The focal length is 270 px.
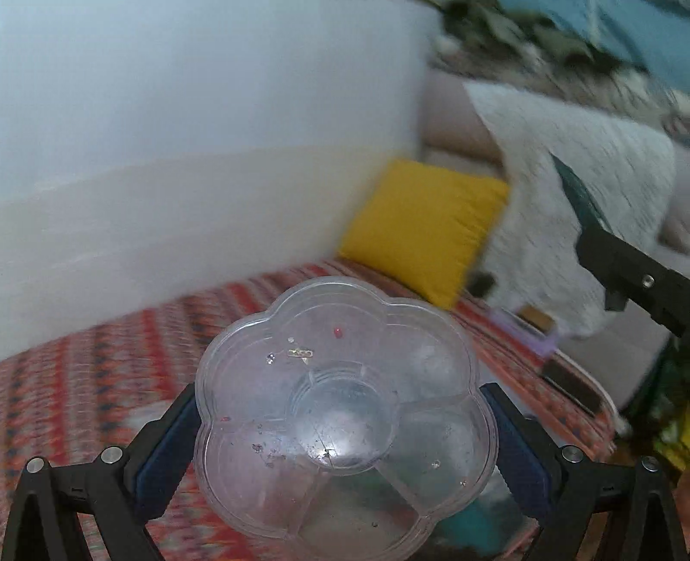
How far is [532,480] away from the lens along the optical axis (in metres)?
0.045

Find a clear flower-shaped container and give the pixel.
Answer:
[345,414]
